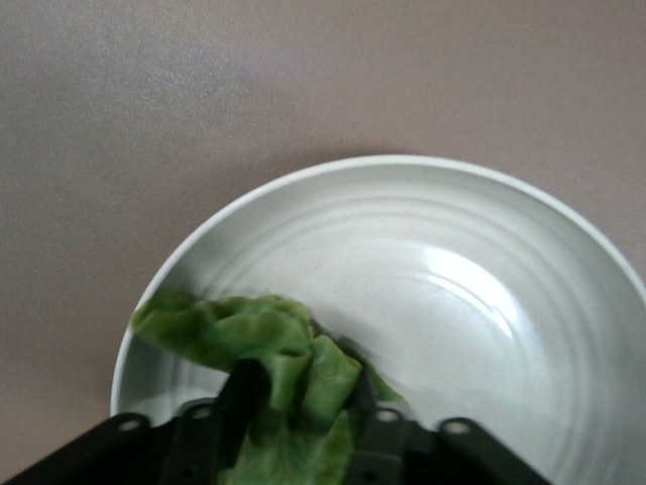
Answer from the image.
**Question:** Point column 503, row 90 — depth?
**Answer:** 14.1 centimeters

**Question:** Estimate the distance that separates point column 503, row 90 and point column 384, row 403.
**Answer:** 12.1 centimeters

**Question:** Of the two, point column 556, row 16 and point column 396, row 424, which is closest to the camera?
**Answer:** point column 396, row 424

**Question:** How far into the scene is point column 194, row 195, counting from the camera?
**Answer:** 14.9 centimeters

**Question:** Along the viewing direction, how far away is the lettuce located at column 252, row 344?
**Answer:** 13.3 centimeters

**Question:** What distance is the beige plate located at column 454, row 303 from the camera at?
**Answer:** 14.8 centimeters

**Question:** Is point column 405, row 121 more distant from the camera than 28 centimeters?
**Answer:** no

